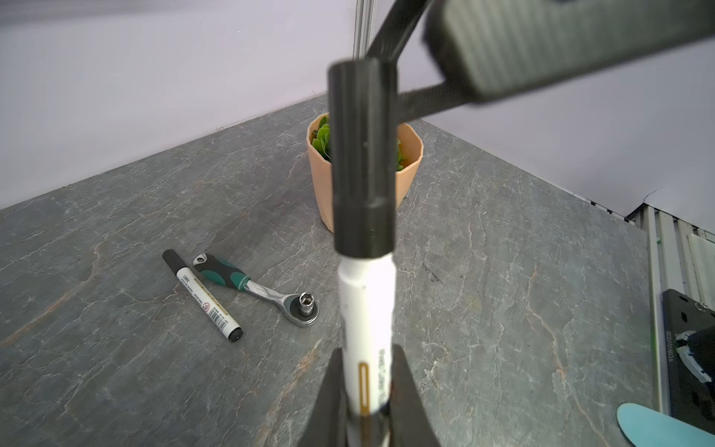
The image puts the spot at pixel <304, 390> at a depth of 9.1 inches.
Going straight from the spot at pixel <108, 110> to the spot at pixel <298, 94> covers 14.2 inches.
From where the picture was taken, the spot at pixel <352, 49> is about 27.6 inches away.
